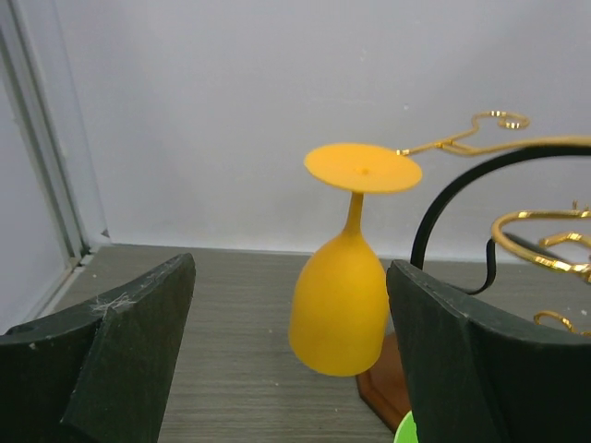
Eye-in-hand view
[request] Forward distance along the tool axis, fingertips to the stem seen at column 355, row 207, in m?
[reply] 0.080m
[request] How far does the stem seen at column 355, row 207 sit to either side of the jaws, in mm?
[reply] right by 42mm
